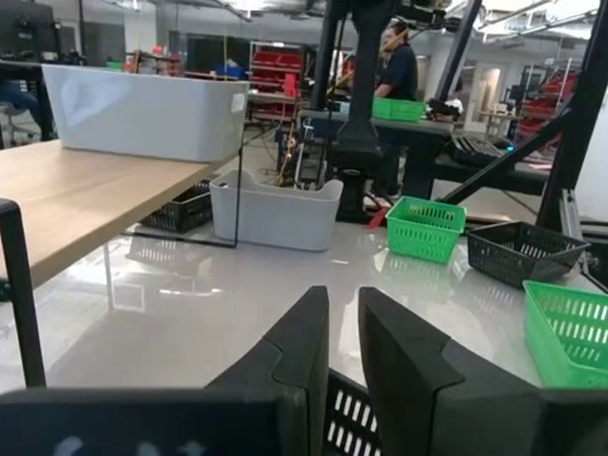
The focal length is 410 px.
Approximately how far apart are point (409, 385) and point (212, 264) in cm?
38.4

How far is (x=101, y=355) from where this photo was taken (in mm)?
298

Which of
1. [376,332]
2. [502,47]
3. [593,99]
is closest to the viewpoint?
[376,332]

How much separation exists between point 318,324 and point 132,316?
0.30m

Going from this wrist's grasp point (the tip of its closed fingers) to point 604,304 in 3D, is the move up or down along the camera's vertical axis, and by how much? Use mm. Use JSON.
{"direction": "down", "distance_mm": 57}

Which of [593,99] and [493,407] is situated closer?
[493,407]

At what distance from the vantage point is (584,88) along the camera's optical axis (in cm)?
63.8

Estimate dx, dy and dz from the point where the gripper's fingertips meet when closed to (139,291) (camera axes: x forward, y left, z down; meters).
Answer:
(0.266, 0.161, 0.039)

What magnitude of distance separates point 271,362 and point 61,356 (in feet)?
0.96

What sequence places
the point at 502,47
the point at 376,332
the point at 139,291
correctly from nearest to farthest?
1. the point at 376,332
2. the point at 139,291
3. the point at 502,47

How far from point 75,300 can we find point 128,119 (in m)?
0.22

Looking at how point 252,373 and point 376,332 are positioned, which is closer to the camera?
point 252,373

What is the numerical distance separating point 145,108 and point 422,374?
477 mm

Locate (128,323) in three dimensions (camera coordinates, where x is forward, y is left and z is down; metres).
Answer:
(0.333, 0.143, 0.078)

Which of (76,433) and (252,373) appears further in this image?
(252,373)

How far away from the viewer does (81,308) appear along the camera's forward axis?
34.9cm

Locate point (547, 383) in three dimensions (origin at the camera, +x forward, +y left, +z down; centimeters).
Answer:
(33.7, -20.4, 13.0)

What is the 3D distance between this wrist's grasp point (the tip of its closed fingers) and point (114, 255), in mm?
393

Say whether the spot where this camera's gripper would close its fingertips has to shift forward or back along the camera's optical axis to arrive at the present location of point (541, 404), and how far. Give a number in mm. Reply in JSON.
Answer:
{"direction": "back", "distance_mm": 74}

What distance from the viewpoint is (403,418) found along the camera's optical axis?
0.07 meters

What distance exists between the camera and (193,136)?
47.1 centimetres

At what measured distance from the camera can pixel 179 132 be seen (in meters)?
0.47

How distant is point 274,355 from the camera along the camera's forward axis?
68 millimetres

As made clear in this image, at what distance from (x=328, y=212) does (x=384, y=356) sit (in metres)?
0.46

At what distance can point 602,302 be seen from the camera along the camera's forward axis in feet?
1.33

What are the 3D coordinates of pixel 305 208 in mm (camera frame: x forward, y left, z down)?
(531, -2, -25)

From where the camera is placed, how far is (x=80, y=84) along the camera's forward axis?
46.6 cm
